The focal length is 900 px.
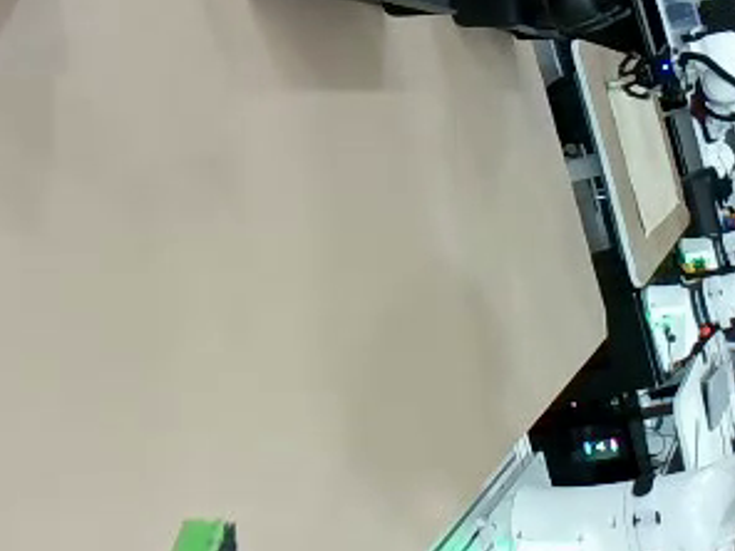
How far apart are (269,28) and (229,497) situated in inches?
12.17

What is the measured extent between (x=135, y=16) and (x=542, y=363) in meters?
0.600

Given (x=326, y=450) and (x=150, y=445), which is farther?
(x=326, y=450)

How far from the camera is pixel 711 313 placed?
2106 mm

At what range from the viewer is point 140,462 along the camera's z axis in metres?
0.400

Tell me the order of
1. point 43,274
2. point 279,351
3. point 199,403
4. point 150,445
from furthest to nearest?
1. point 279,351
2. point 199,403
3. point 150,445
4. point 43,274

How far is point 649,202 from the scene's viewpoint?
2.312 meters

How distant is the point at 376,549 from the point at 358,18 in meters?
0.410

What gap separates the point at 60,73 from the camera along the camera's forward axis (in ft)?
1.331

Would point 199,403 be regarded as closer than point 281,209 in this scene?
Yes

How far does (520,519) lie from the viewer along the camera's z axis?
3.474ft

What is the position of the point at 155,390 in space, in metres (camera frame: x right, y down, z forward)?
(-0.102, 0.054, 0.421)

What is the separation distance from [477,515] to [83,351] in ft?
2.350

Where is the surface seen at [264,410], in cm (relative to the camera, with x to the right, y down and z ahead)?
(-5.8, 7.4, 49.4)

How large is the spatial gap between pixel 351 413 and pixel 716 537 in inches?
23.71

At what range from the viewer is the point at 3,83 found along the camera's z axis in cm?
37.2

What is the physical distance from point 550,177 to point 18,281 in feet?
2.780

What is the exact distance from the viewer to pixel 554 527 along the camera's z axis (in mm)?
1040

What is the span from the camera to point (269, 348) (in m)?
0.510

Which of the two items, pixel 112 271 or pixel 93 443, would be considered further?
pixel 112 271

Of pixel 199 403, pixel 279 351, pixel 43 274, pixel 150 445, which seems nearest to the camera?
pixel 43 274

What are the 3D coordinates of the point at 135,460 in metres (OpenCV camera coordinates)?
(-0.107, 0.083, 0.397)

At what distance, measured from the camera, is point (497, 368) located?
80.7 cm
